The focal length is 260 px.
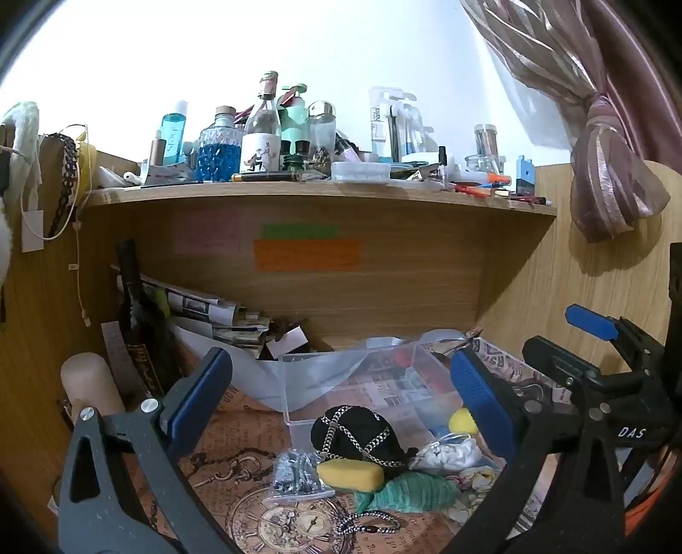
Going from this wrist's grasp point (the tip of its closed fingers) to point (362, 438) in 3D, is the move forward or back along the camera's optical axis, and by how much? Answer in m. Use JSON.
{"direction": "forward", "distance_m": 0.092}

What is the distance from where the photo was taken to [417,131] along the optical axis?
1.463 feet

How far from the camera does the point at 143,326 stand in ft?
0.853

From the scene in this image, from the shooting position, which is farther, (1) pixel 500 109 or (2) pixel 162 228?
(1) pixel 500 109

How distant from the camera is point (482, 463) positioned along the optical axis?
0.790 feet

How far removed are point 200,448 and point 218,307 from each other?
215 millimetres

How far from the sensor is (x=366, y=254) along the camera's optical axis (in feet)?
1.713

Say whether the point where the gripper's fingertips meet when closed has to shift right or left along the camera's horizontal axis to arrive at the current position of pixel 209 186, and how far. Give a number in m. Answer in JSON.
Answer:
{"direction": "left", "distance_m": 0.142}

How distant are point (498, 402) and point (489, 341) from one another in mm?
581

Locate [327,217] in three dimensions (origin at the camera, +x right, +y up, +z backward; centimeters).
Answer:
(-2.6, 11.0, -49.1)

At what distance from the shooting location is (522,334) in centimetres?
43.8

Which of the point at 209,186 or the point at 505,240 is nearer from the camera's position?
the point at 209,186

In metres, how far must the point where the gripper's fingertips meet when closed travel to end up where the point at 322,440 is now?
0.188

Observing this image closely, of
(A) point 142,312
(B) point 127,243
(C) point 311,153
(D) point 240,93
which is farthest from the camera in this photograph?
(D) point 240,93

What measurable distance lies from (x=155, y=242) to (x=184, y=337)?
0.247 meters

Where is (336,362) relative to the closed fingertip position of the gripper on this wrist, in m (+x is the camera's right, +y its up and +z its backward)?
(-0.007, -0.127, -0.340)

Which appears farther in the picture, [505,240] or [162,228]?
[505,240]

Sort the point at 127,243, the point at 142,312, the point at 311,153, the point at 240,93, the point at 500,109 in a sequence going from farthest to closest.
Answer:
the point at 500,109 > the point at 240,93 > the point at 311,153 > the point at 142,312 > the point at 127,243

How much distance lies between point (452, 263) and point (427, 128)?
0.315m

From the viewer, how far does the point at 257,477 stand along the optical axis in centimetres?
23.8

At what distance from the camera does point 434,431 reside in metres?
0.322

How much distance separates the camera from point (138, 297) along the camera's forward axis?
0.263 meters

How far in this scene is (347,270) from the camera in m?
0.522

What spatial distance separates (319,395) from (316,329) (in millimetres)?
153

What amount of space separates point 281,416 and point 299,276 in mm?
264

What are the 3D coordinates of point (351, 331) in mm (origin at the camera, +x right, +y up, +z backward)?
(23, -119, -553)

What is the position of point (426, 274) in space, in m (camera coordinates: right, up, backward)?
(0.189, 0.004, -0.556)
